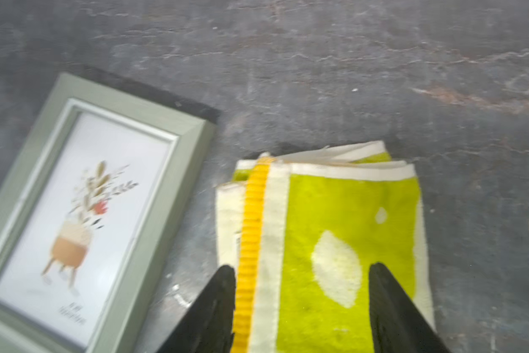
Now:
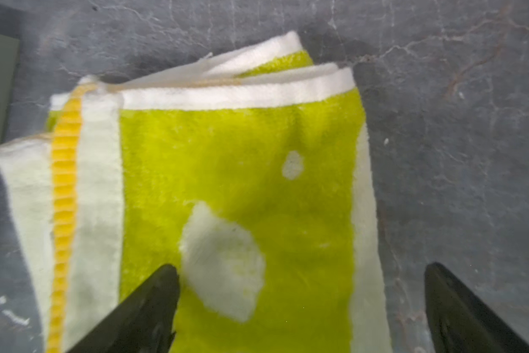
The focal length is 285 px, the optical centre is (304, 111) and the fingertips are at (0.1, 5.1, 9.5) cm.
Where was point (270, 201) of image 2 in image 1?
[367, 234]
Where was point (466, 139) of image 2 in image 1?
[483, 215]
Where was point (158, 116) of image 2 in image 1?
[310, 178]
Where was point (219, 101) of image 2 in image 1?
[346, 174]
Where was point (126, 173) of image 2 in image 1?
[288, 208]
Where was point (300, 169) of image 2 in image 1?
[385, 218]
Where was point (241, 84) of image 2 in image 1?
[357, 166]
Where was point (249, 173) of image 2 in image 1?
[357, 217]
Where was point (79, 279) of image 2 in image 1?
[263, 263]
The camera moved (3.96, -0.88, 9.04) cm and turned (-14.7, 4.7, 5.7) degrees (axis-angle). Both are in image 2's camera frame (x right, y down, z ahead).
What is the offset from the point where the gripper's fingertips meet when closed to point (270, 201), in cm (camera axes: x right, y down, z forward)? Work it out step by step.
Match in image 1: (367, 234)
Lens distortion: small
Corrected for the turn = (367, 234) rotated by (14.7, -4.7, -5.7) degrees = (347, 148)
Parallax in x = 347 - 270 = 77 px
Pixels from centre = 347 - 304 = 43 px
Depth = (focal length × move right - pixels from centre × move ahead) / parallax = (285 × 3.96 - 43 × 9.04) / 77 = (1128.6 - 388.72) / 77 = 739.88 / 77 = 9.6 cm
Right of the camera ≈ -1.2 cm
Down from the camera ≈ 2.8 cm
Offset = (right, down, depth) - fingertips = (-1.2, 2.8, 9.6) - (0.1, 5.1, 9.5) = (-1.3, -2.3, 0.1) cm
If I closed now, would that point be between the fingertips? no
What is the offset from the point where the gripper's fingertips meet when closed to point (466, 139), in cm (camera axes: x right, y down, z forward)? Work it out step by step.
Match in image 1: (483, 215)
Lens distortion: small, but non-square pixels can throw off triangulation
Estimated depth ≈ 11.8 cm
Right of the camera = (x - centre x) × depth / focal length = (466 - 304) × 11.8 / 285 = 6.7 cm
Down from the camera = (y - centre y) × depth / focal length = (139 - 111) × 11.8 / 285 = 1.2 cm
Offset = (right, down, depth) - fingertips = (6.7, 1.2, 11.8) - (0.1, 5.1, 9.5) = (6.6, -3.9, 2.3) cm
If I closed now, would that point be between the fingertips? no
